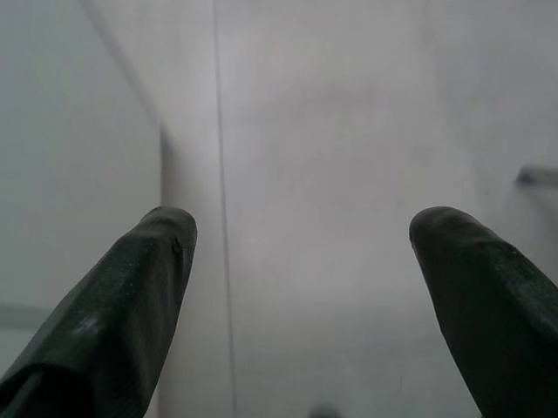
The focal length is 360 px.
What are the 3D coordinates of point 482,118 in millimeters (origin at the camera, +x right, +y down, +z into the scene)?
(513, -229, 904)

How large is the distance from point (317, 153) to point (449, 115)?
1.175 feet

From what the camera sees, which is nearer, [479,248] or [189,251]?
[479,248]

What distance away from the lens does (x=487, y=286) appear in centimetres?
6.9

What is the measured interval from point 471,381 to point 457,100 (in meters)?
0.991

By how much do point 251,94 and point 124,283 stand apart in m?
0.941

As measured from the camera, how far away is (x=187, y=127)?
92.0cm

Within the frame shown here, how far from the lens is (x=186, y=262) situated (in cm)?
9.2

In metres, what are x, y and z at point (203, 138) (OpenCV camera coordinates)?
(-0.200, -0.179, 0.907)

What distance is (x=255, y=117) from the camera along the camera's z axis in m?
0.921

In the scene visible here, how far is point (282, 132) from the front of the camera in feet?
2.955

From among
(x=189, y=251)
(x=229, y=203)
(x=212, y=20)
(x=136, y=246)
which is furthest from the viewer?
(x=212, y=20)

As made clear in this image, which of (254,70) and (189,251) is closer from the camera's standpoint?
(189,251)

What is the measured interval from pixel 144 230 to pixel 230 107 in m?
0.903

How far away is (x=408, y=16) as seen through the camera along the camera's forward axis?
1.021 meters

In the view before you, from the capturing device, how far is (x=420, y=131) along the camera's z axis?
893 millimetres

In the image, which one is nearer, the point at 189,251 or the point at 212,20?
the point at 189,251

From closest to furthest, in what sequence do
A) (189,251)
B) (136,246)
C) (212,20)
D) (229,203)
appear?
(136,246)
(189,251)
(229,203)
(212,20)

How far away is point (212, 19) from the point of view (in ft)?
3.481

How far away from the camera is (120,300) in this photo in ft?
0.197

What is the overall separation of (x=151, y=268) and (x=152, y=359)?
0.018m

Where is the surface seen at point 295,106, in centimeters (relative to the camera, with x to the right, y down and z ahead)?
(3.4, -26.5, 92.6)

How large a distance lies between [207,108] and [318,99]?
29.2cm
